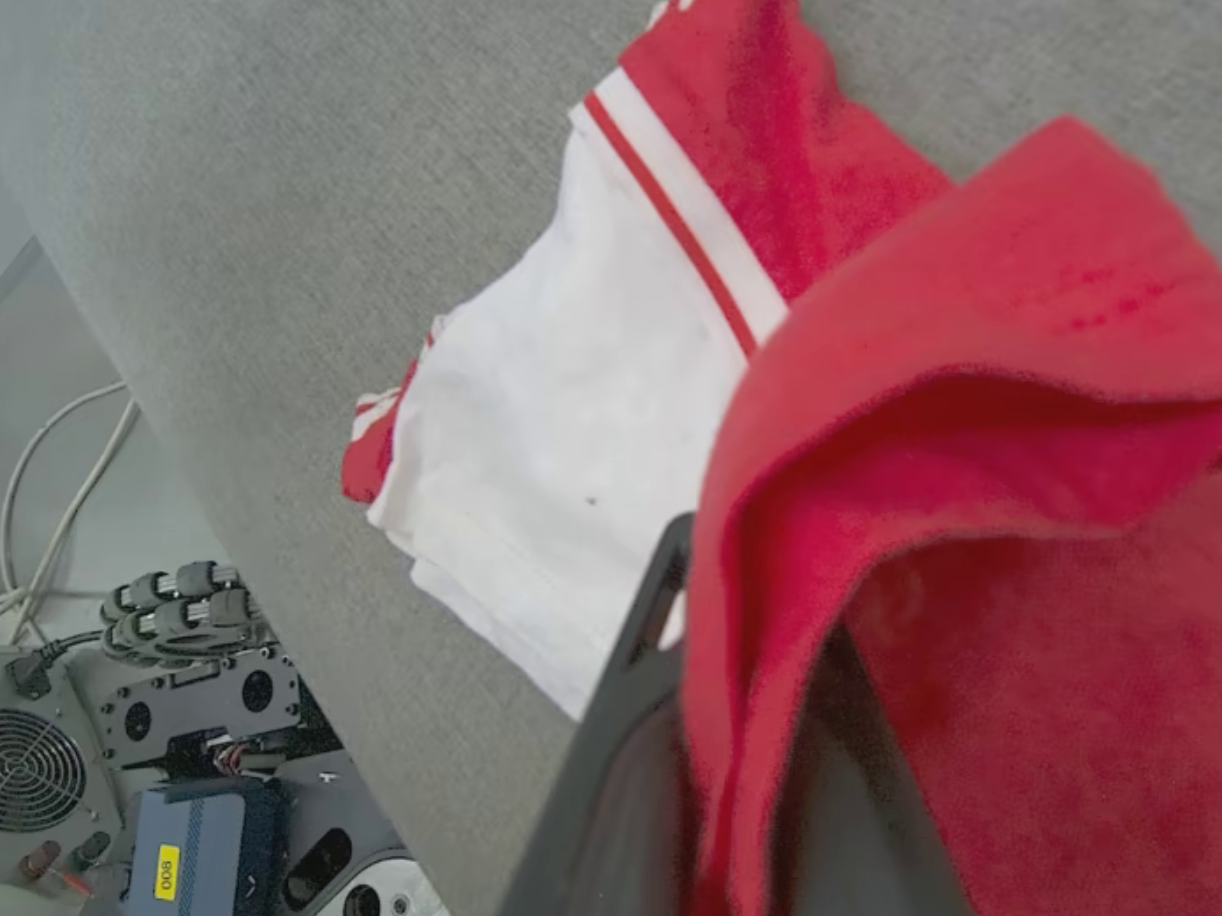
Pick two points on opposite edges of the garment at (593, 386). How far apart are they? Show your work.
True size ≈ 16.8 cm
Edge pixels: (440, 599), (830, 61)
Apparent size = sqrt((830 - 440)^2 + (599 - 61)^2) = 664 px
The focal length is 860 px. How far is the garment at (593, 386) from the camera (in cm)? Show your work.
Distance = focal length * true size / apparent size = 860 * 16.8 / 664 = 21.8 cm
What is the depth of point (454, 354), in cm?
21.9
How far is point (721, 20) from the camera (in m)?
0.20
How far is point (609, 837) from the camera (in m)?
0.07
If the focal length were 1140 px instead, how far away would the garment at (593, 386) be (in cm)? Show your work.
Distance = focal length * true size / apparent size = 1140 * 16.8 / 664 = 28.8 cm
